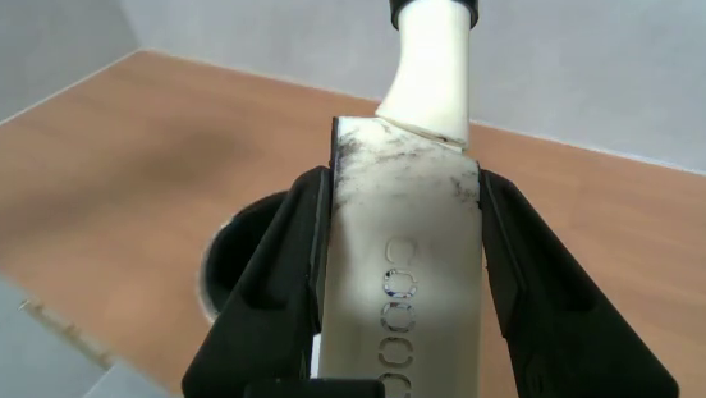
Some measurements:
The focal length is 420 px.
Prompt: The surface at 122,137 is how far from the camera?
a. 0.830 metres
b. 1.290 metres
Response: a

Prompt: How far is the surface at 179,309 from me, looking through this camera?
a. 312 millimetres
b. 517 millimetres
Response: b

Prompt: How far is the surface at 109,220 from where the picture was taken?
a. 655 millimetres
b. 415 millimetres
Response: a

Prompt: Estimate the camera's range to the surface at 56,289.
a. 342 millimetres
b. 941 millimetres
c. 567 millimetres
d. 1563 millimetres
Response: c

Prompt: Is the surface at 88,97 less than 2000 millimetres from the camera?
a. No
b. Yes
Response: b

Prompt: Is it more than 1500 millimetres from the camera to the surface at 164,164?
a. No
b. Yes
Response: a

